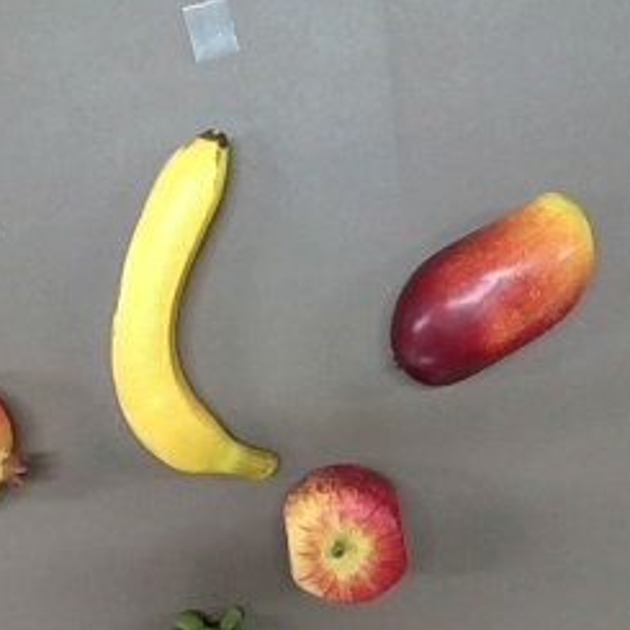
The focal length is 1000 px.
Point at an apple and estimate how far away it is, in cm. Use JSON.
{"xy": [345, 533], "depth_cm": 50.7}
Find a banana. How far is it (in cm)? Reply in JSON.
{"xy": [155, 322], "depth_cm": 52.2}
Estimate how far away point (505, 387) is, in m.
0.555
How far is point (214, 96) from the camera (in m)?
0.535
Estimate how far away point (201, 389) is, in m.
0.562
